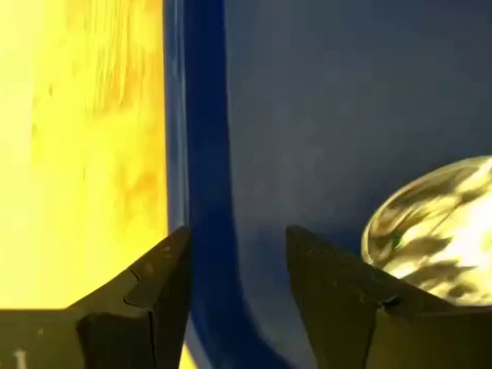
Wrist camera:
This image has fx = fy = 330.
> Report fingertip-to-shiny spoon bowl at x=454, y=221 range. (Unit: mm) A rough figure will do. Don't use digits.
Sixty-eight millimetres
